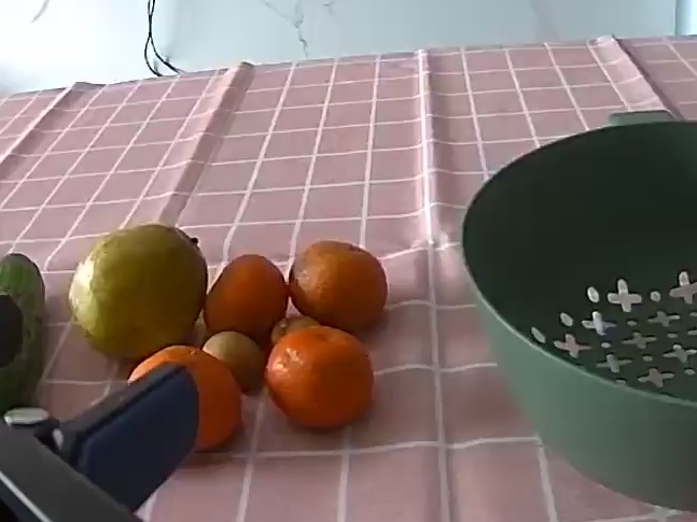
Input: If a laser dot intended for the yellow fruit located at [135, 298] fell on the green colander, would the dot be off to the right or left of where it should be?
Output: right
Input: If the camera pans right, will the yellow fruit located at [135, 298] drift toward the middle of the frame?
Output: no
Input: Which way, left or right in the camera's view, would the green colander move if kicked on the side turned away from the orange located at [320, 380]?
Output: left
